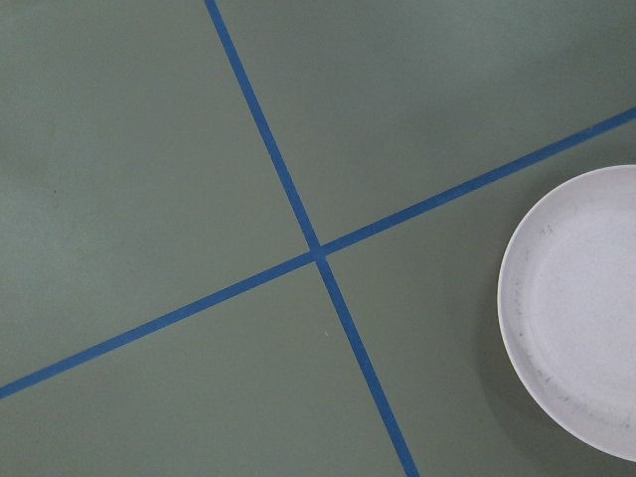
the point at <355, 139> camera distance: 43.1 cm.
distance to the point at <297, 73> minus distance to the point at <393, 398>: 6.1 cm.
straight-line distance the point at <131, 196> to the point at <297, 73>: 19.8 cm.
